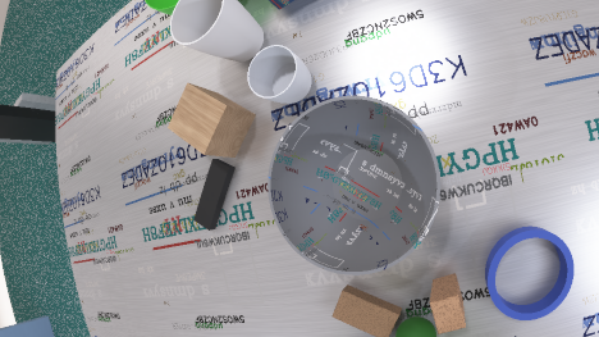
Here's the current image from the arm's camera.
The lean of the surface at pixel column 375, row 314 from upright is 89 deg.
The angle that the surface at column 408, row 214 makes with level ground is 54 deg.
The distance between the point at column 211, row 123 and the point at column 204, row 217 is 12.9 cm.
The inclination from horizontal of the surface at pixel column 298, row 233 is 75 deg.
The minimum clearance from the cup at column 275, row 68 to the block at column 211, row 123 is 2.9 cm.
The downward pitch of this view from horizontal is 65 deg.
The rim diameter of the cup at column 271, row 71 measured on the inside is 5.6 cm.
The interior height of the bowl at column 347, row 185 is 6.9 cm.
